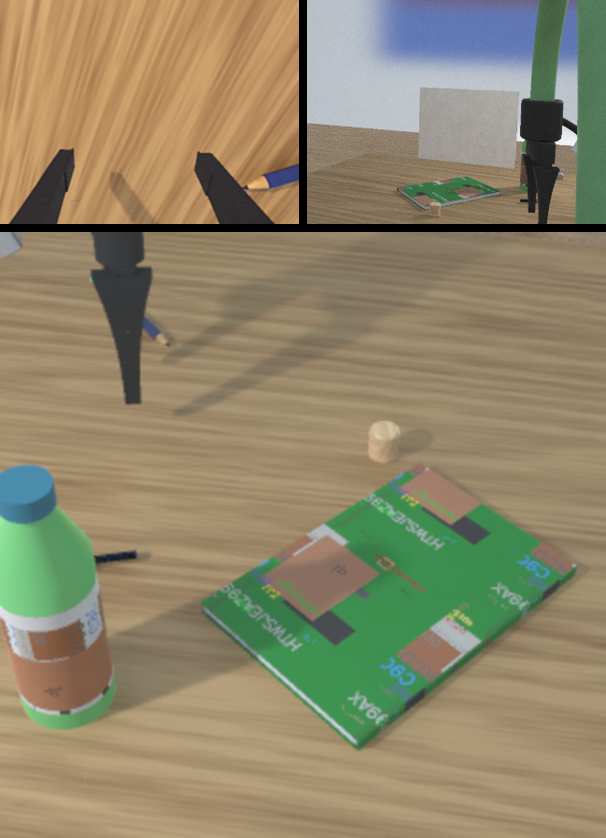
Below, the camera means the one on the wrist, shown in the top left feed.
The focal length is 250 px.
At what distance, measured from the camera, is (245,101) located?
164 mm

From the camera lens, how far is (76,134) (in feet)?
0.535

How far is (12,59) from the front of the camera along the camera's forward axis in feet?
0.468

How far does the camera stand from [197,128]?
168 millimetres

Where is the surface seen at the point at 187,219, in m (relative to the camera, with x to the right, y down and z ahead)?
(0.029, 0.085, 0.196)

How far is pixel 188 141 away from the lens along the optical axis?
0.561 ft

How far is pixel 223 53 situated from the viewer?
15.2 centimetres

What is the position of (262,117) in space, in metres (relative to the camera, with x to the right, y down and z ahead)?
(0.070, 0.004, 0.168)

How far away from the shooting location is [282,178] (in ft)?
0.573

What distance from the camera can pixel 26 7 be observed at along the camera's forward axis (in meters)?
0.134

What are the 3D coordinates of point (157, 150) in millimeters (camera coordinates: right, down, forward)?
(5, 27, 172)

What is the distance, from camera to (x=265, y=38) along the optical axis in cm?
15.1
